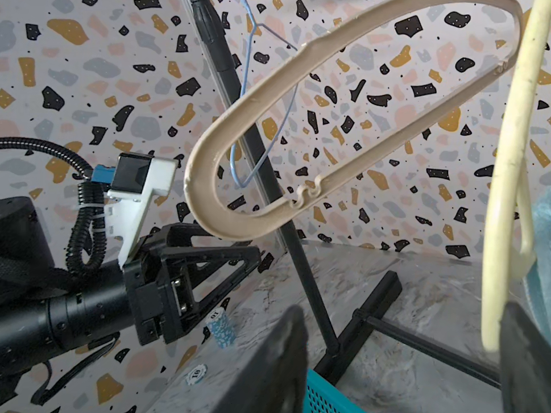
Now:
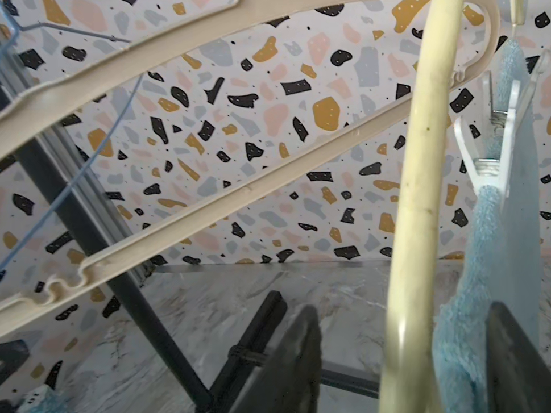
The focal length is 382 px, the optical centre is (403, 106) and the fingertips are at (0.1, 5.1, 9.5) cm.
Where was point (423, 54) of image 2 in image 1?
[535, 5]
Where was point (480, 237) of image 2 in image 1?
out of view
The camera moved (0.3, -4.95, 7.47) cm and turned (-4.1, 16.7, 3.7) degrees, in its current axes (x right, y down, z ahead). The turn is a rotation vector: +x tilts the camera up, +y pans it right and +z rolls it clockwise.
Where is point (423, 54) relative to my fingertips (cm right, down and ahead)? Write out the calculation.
Match in image 1: (535, 5)
Lens distortion: small, but non-square pixels can throw off triangulation
Depth by eye ≈ 10.6 cm
Right of the camera = (x − centre x) × depth ÷ focal length = (423 − 403) × 10.6 ÷ 382 = 0.6 cm
Down from the camera = (y − centre y) × depth ÷ focal length = (54 − 106) × 10.6 ÷ 382 = -1.4 cm
From the fingertips = (right, down, depth) − fingertips = (0.6, -1.4, 10.6) − (0.1, 5.1, 9.5) = (0.5, -6.5, 1.1) cm
Between the fingers? no
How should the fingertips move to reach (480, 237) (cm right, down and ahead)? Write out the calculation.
Match in image 1: out of view, so can't triangulate
Depth by eye ≈ 17.5 cm
Right of the camera ≈ 3.5 cm
Down from the camera ≈ 5.6 cm
From the fingertips = (right, down, depth) − fingertips = (3.5, 5.6, 17.5) − (0.1, 5.1, 9.5) = (3.4, 0.5, 8.0) cm
Between the fingers? no
